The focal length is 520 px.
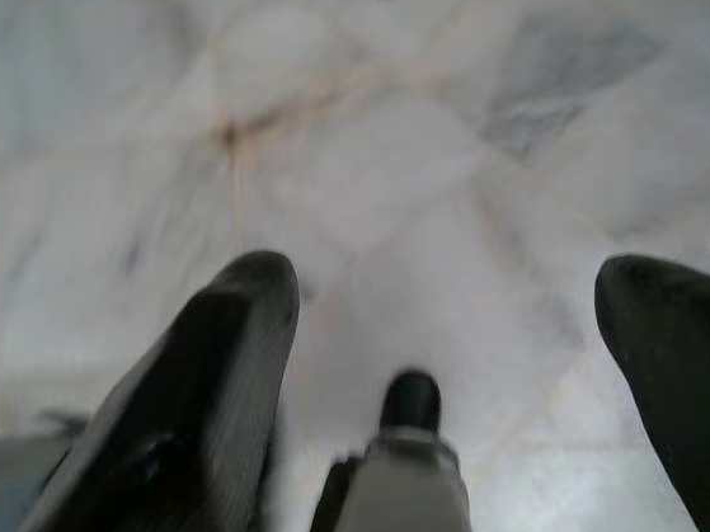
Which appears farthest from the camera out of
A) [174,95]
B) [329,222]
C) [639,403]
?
[174,95]

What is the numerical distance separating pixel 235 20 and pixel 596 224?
2.041ft

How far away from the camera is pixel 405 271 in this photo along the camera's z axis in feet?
2.181

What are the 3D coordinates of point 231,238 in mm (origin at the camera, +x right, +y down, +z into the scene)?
(-170, -39, 714)

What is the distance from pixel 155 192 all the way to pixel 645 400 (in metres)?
0.775

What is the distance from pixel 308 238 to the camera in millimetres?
692

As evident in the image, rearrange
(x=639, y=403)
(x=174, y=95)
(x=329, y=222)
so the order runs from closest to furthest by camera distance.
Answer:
(x=639, y=403) → (x=329, y=222) → (x=174, y=95)

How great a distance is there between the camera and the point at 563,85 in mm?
694

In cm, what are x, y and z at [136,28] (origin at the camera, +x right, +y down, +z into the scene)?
(-35.6, -38.8, 83.1)

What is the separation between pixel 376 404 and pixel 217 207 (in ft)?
1.142

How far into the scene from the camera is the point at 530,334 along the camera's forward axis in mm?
628

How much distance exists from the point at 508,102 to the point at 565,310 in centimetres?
29.0

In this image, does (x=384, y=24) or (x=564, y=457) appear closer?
(x=564, y=457)

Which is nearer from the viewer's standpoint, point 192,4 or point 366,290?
point 366,290

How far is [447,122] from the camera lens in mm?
692

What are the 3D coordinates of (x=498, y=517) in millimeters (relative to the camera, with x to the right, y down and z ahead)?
(168, 294, 606)

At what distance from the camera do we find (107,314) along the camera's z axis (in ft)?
2.432

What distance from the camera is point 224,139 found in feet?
2.493

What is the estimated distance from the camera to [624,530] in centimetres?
58.3

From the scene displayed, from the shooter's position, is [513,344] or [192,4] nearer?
[513,344]

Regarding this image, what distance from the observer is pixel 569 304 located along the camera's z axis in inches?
24.65

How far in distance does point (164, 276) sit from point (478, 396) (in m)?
0.453

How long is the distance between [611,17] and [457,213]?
0.407 m
